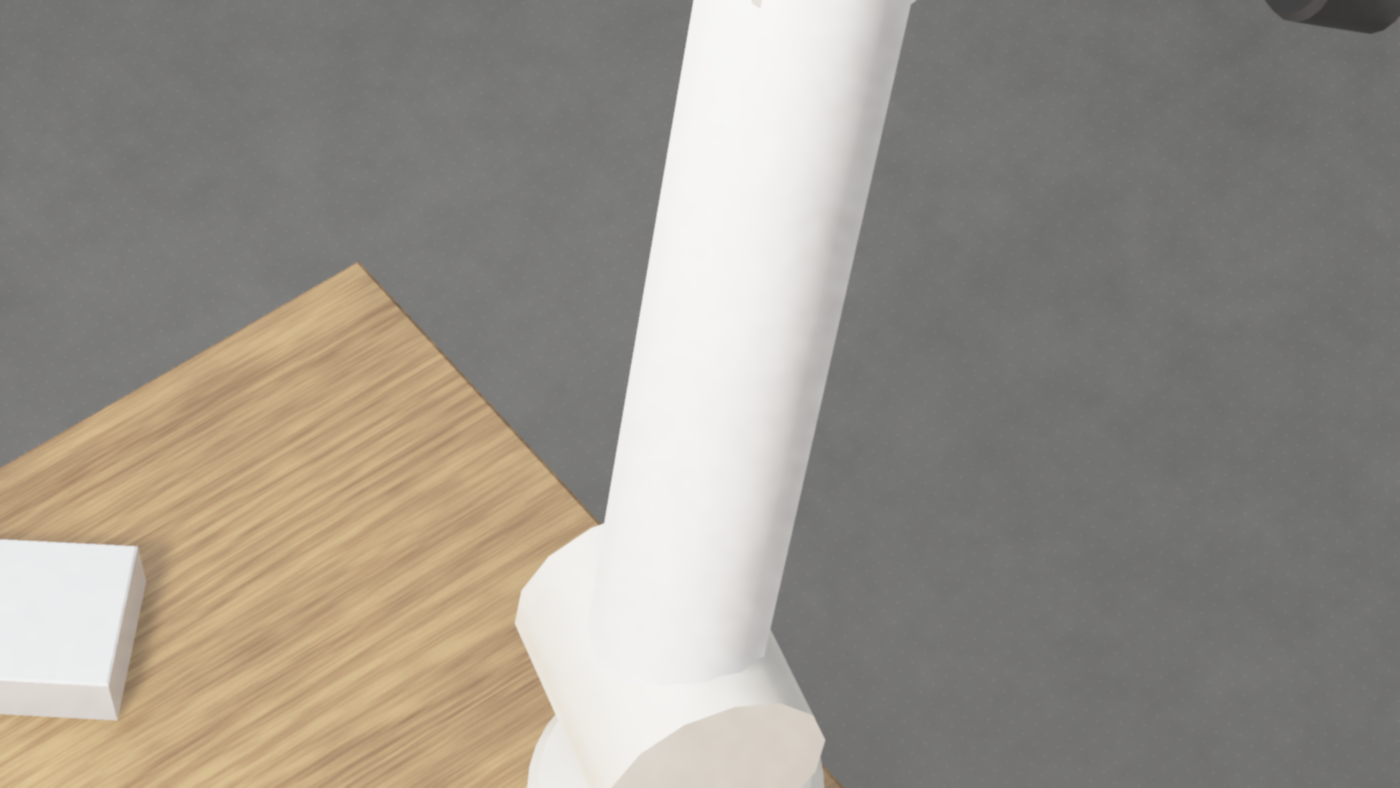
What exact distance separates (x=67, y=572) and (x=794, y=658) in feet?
2.88

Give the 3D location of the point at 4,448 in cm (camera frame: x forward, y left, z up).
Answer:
(242.1, 41.1, -3.2)

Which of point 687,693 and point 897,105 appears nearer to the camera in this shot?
point 687,693

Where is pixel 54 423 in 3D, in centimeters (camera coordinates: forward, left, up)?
(243.1, 38.4, -1.8)

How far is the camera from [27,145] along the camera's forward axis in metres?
2.57

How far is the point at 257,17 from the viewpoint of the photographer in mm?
2629

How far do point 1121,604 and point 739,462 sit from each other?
3.677 feet

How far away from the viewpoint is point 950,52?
2.59m

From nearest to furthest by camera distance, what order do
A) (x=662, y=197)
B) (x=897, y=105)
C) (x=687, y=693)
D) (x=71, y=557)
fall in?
(x=662, y=197)
(x=687, y=693)
(x=71, y=557)
(x=897, y=105)

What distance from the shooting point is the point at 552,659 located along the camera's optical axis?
134.7cm

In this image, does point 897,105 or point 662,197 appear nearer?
point 662,197

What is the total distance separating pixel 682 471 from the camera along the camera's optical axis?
1238 mm

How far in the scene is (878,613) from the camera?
2.33 meters

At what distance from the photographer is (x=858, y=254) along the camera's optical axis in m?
2.49

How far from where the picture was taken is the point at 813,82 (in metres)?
1.11

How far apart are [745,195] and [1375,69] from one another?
4.877 feet

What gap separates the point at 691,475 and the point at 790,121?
0.506 ft

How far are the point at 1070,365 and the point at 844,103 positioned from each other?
1.32m

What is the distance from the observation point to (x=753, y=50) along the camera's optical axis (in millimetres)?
1108

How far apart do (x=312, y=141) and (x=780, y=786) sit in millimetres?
1270

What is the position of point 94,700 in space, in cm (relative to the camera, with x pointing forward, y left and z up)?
(145.9, 21.6, -10.9)

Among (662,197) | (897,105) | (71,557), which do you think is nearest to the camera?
(662,197)
